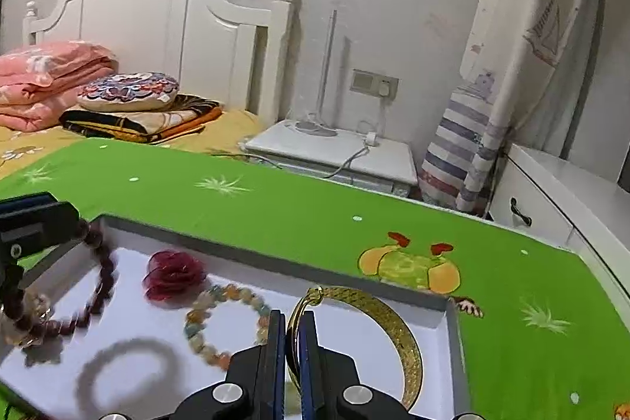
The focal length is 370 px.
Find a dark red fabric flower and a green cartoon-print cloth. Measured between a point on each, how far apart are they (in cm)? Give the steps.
Dark red fabric flower: pixel (173, 274), depth ~ 24.9 cm
Green cartoon-print cloth: pixel (550, 354), depth ~ 24.1 cm
Difference in the image plane ~ 31.5 cm
Depth difference = 24.9 - 24.1 = 0.8 cm
Distance = sqrt(difference in the image plane**2 + depth difference**2) = sqrt(31.5**2 + 0.8**2) = 31.5 cm
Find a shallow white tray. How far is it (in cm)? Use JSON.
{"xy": [134, 364], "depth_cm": 19.9}
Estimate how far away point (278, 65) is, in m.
1.288
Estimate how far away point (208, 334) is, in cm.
22.6
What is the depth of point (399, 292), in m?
0.252
